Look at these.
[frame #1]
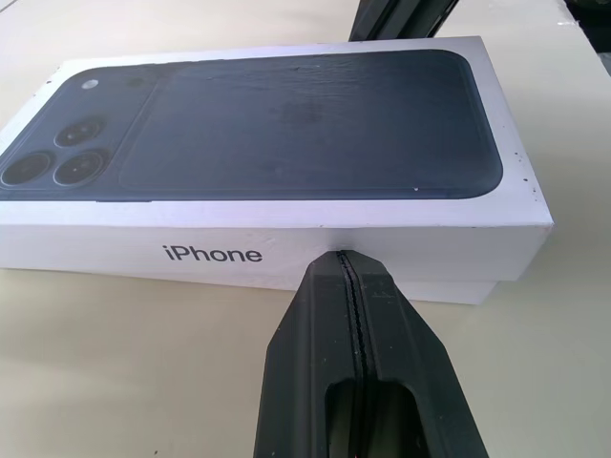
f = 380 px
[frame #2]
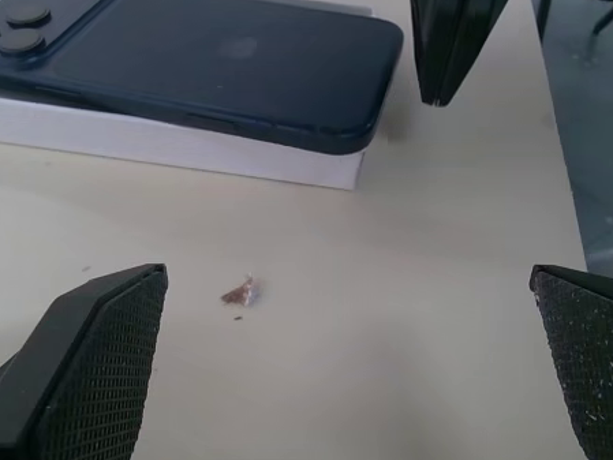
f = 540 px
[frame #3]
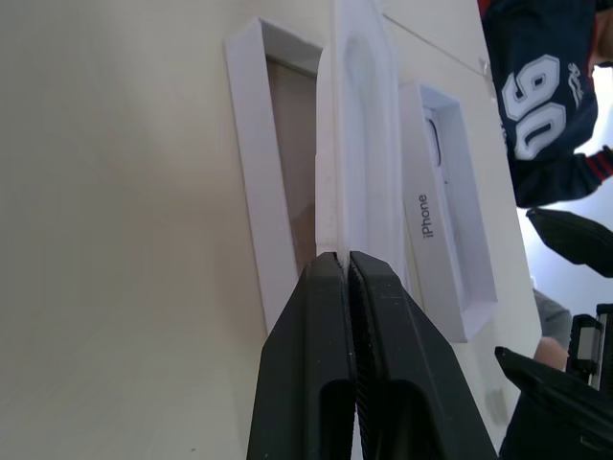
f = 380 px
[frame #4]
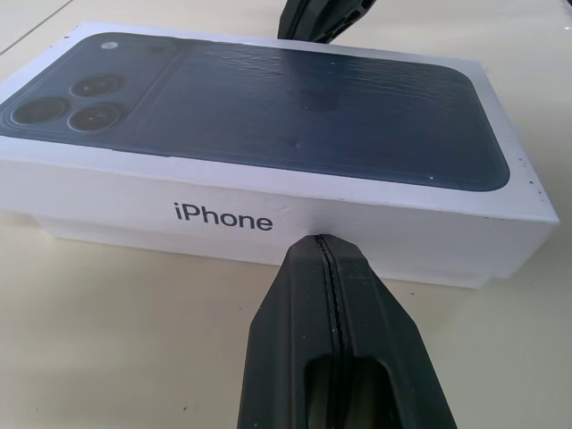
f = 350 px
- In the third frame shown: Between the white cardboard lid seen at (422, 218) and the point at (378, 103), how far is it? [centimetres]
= 14.3
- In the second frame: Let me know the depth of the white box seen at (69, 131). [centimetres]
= 18.7
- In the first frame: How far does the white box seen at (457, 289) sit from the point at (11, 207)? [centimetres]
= 13.7
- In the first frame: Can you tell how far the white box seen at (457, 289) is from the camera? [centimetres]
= 11.5
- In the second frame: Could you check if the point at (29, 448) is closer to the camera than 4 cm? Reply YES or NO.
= NO.
